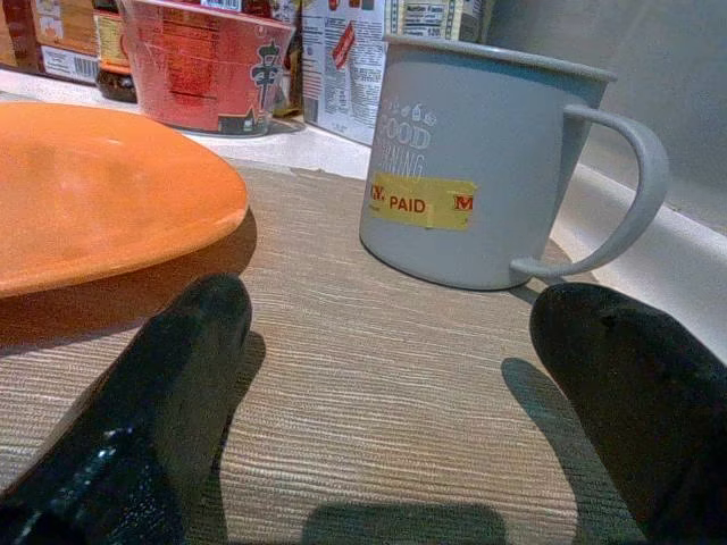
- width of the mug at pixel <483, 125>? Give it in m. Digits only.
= 0.091
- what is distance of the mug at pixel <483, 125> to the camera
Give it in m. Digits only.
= 0.137
